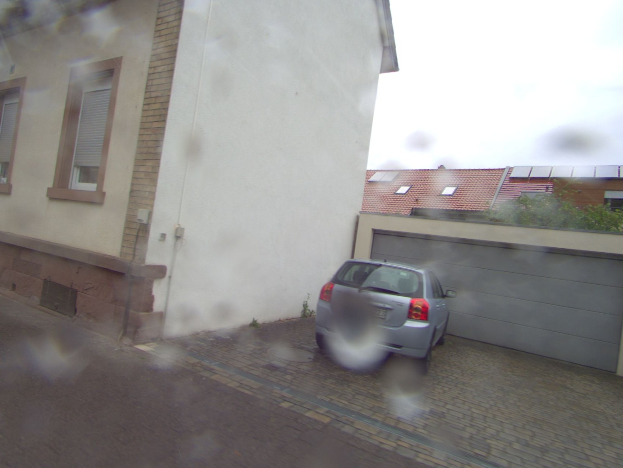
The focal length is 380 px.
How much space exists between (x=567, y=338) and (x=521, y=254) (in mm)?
1834

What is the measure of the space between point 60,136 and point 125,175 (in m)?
1.88

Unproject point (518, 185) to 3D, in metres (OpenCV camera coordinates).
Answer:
(15.08, -3.42, 29.22)

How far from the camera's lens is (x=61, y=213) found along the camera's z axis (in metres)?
5.78

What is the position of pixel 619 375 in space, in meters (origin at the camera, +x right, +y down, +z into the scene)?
(5.82, 2.59, 7.59)

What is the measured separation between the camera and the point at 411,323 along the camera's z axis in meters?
5.05

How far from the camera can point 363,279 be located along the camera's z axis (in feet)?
17.5

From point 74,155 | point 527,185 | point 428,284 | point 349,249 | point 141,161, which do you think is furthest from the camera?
point 527,185

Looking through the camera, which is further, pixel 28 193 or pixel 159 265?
pixel 28 193

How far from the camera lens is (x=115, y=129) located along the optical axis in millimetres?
5308

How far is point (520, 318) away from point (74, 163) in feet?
30.0

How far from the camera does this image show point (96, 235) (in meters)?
5.28

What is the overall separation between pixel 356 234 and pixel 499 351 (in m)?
4.29

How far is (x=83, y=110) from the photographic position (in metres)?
6.06

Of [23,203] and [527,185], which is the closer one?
[23,203]

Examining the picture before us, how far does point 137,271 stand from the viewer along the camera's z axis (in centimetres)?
460

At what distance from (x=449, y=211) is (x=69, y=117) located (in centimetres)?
2664

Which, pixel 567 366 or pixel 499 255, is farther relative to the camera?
pixel 499 255

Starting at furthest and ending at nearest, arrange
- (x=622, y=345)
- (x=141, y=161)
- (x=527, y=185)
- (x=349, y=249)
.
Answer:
1. (x=527, y=185)
2. (x=349, y=249)
3. (x=622, y=345)
4. (x=141, y=161)

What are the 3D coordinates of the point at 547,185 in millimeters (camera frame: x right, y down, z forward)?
(16561, -3226, 28222)

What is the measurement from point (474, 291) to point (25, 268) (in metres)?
8.93

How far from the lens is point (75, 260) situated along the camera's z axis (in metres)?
5.29

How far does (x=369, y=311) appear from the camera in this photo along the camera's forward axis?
5185mm
